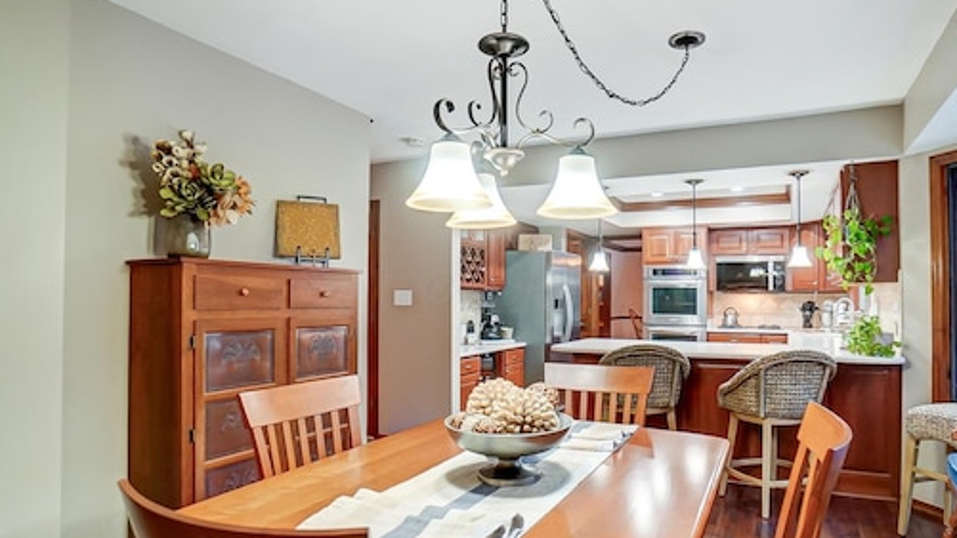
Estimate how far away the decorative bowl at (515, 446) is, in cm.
146.6
